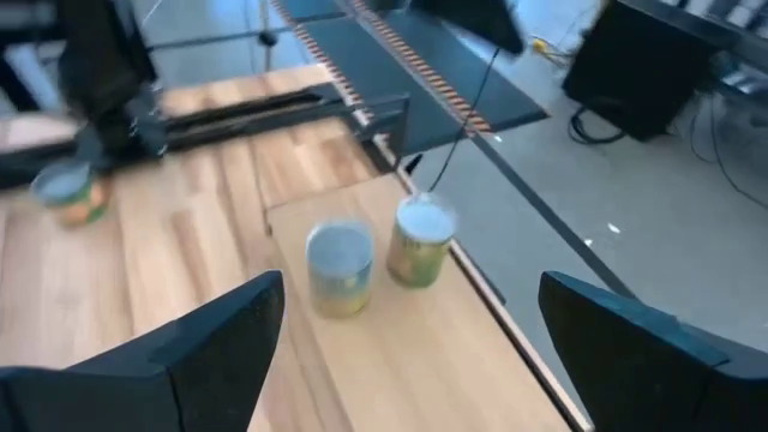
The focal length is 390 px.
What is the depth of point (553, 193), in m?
1.888
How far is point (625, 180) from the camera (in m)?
1.996
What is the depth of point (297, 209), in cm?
53.8
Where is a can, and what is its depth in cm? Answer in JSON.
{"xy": [425, 217], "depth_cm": 42.5}
